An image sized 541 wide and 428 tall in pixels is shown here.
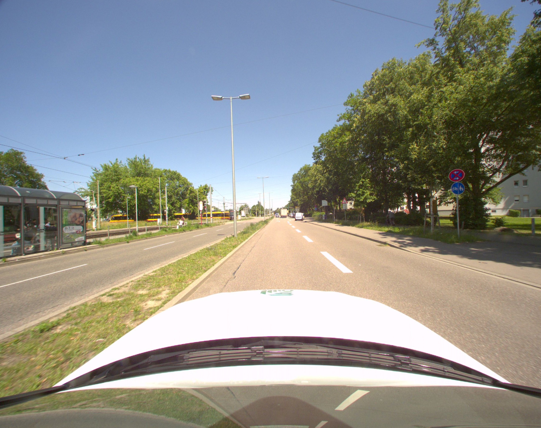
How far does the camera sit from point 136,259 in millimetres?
7940

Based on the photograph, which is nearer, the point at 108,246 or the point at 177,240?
the point at 108,246

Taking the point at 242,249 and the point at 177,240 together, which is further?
the point at 177,240

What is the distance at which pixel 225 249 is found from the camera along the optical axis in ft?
27.1

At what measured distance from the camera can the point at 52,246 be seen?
10.0 metres

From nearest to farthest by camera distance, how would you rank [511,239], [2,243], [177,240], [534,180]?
1. [2,243]
2. [511,239]
3. [177,240]
4. [534,180]

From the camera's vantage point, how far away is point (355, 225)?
21.0 metres

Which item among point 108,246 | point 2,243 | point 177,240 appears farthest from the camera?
point 177,240

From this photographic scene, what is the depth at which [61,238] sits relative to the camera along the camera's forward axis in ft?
33.3

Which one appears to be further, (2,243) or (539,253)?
(2,243)

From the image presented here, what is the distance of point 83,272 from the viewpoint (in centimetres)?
612

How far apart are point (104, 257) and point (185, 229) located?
49.7ft

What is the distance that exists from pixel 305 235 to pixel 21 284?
43.0 ft

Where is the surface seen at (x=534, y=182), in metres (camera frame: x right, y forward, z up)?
(44.74, 34.79, 5.05)

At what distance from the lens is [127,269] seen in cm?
624

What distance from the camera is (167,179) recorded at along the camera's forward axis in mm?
76551

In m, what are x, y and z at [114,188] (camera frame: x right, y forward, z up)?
(-43.47, 54.90, 6.55)

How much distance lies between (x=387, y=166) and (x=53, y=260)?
27550mm

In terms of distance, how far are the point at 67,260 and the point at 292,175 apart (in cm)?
7407

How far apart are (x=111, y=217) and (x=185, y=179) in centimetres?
3214

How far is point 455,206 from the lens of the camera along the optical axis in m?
15.1

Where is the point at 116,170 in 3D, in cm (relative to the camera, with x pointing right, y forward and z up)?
(-4506, 5778, 1195)

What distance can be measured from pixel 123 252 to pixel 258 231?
32.4 feet
